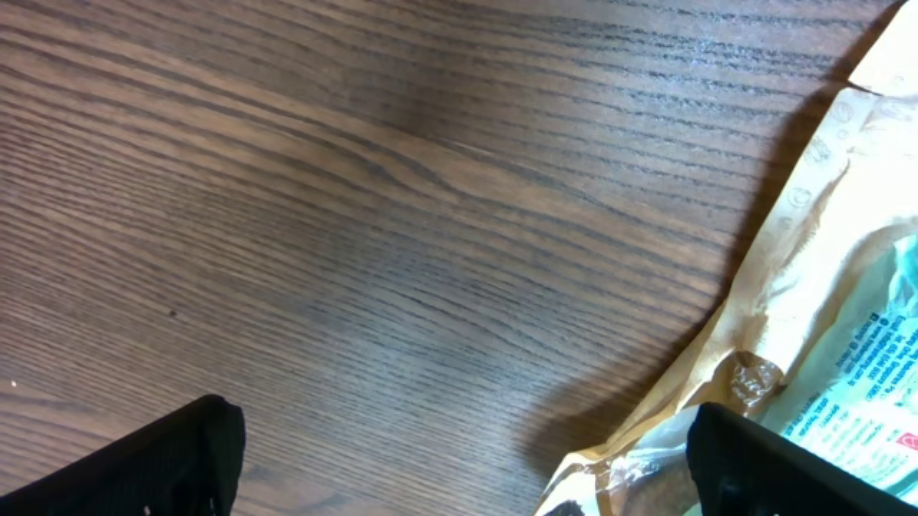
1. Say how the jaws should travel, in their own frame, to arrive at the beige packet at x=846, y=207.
Right 10.7 centimeters / up 2.9 centimeters / forward 5.0 centimeters
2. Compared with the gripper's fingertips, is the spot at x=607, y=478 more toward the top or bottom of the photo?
Bottom
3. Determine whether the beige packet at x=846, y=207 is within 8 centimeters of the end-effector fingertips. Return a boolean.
False
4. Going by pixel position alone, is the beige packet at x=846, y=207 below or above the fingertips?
Above
